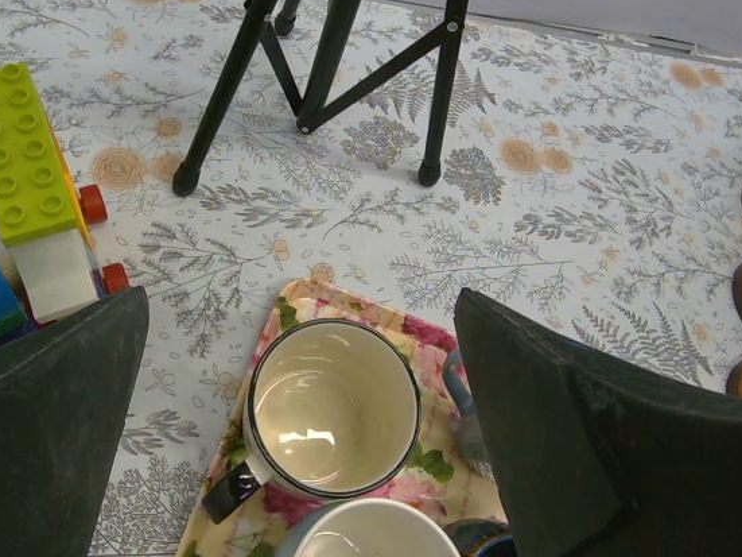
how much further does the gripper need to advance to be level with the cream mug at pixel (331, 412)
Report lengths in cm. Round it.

5 centimetres

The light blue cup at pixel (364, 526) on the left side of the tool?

Nope

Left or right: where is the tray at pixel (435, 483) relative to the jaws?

Right

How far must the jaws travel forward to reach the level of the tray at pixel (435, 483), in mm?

15 millimetres

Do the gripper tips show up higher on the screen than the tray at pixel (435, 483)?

Yep

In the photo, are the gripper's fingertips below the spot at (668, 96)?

Yep

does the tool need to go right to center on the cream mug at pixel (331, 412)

Yep

